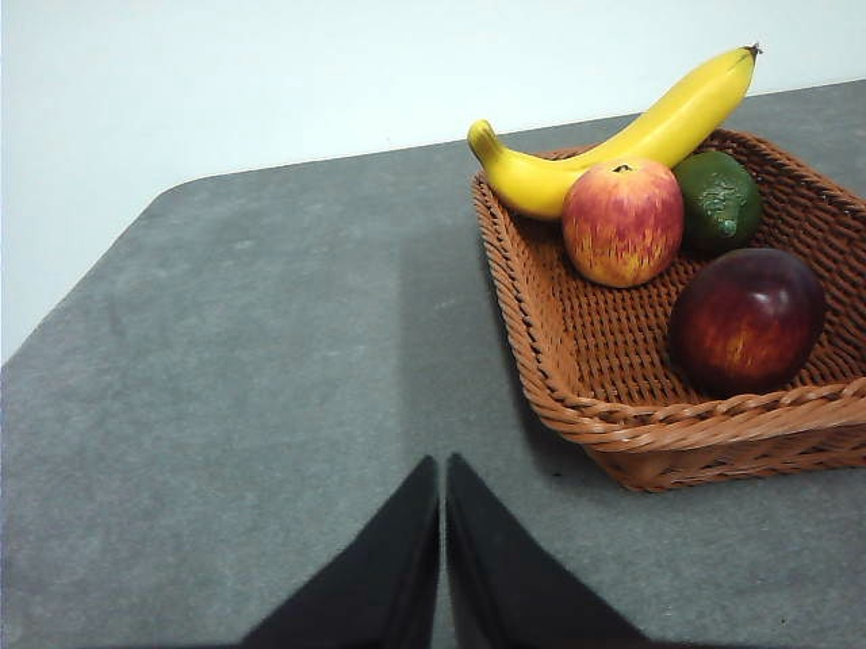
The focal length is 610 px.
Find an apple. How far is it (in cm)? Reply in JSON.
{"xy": [623, 223], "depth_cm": 34.2}
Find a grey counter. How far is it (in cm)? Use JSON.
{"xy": [269, 379], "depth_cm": 36.2}
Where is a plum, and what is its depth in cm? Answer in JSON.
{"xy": [746, 321], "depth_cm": 25.7}
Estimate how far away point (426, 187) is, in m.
0.60
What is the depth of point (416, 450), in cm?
29.8
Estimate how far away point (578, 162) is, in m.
0.40
